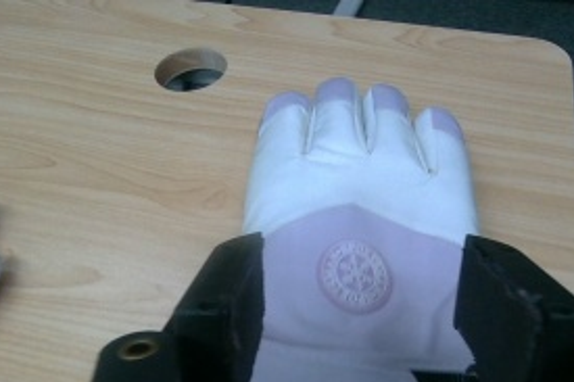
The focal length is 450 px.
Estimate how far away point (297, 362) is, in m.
0.15
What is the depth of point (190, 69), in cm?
31.9
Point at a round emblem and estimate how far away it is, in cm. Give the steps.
Pixel: (355, 259)
Endpoints: (328, 249), (381, 302)
Size in the image = sqrt((381 - 328)**2 + (302 - 249)**2) = 75 px
True size ~ 2.9 cm
Distance from the camera = focal length * true size / size in the image = 450 * 2.9 / 75 = 17.4 cm
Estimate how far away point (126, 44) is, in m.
0.33
